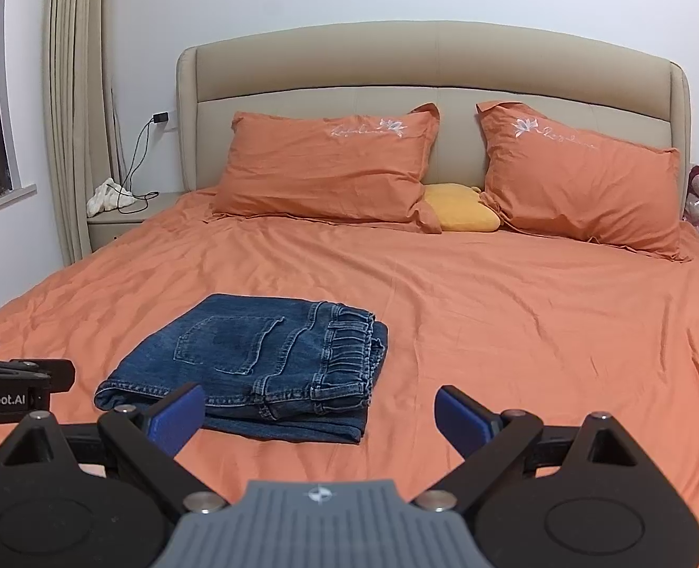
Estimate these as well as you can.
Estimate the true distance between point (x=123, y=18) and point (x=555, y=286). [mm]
2096
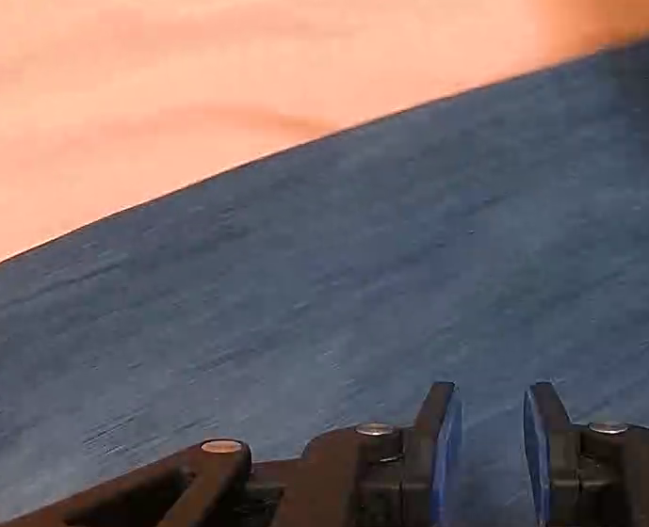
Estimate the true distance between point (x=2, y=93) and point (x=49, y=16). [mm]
81
